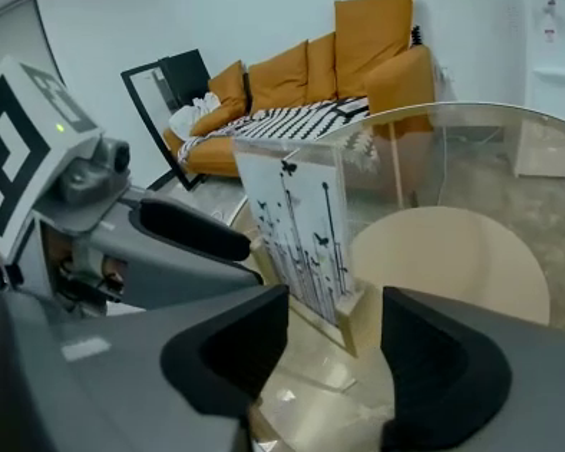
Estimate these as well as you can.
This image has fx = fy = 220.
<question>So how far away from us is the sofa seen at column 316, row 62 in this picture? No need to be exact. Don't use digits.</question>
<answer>eight hundred thirty-nine millimetres</answer>
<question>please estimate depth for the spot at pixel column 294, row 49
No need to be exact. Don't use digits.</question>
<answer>eight hundred ninety-six millimetres</answer>
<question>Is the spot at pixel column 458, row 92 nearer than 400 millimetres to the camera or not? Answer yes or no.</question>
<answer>no</answer>
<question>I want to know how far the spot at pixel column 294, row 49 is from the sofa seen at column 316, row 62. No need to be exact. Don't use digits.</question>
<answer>one hundred seventy-seven millimetres</answer>
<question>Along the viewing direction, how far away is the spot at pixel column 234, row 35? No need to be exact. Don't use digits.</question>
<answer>one thousand one hundred fifty-eight millimetres</answer>
